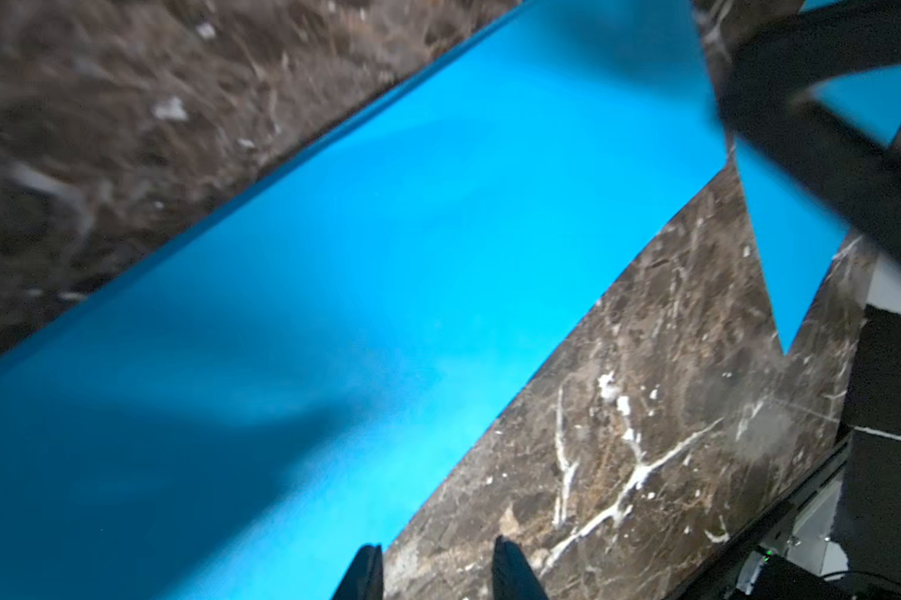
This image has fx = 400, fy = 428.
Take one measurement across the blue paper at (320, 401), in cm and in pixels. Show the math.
Physical size ≈ 11.1 cm
Edges: (200, 225), (404, 524)
Apparent size = √((404 - 200)² + (524 - 225)²) = 362 px
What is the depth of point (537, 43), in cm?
13.7
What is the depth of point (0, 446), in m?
0.084
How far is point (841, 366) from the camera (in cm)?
43.5
